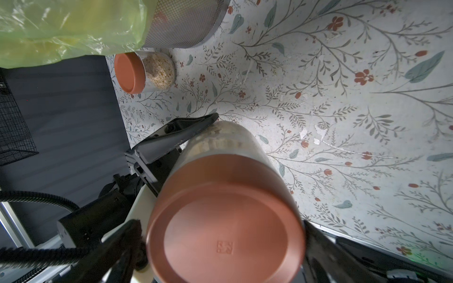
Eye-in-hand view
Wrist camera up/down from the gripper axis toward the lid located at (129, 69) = up
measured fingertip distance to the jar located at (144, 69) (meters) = 0.34
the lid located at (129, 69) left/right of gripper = left
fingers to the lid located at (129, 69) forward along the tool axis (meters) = 0.28
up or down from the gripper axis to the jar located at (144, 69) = up
